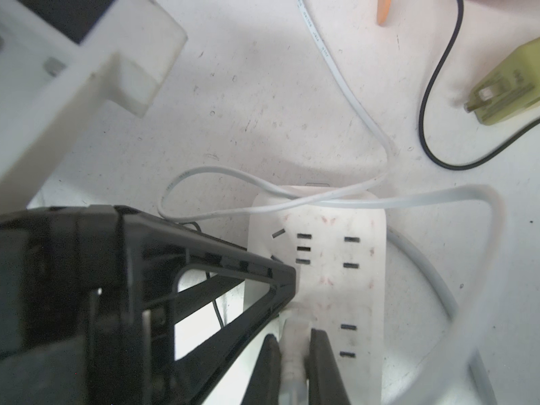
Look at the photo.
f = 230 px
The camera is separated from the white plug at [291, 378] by 7.1 centimeters.
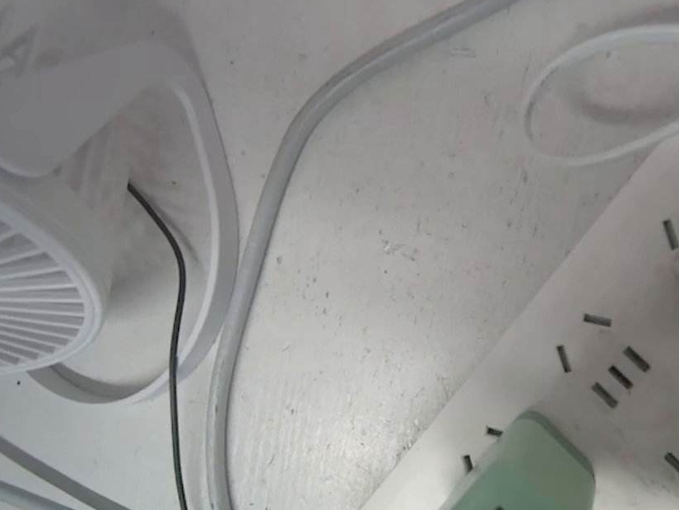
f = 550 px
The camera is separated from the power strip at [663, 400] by 13.8 centimeters.
